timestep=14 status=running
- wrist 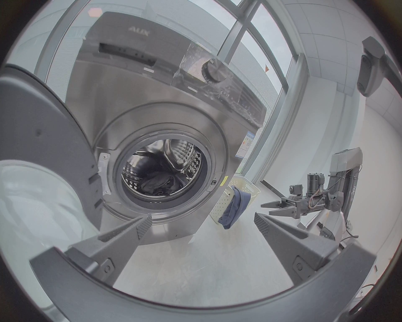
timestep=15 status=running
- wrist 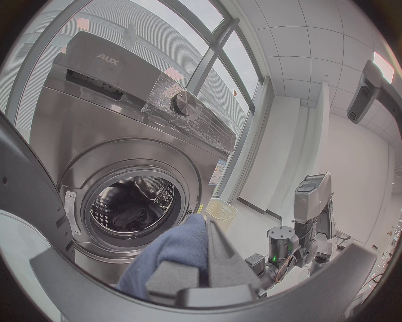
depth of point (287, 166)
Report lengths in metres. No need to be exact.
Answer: 1.99
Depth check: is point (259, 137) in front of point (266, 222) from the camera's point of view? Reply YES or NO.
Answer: NO.
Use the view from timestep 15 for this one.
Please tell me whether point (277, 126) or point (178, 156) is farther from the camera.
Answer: point (277, 126)
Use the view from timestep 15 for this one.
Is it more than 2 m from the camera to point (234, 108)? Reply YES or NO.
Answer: NO.
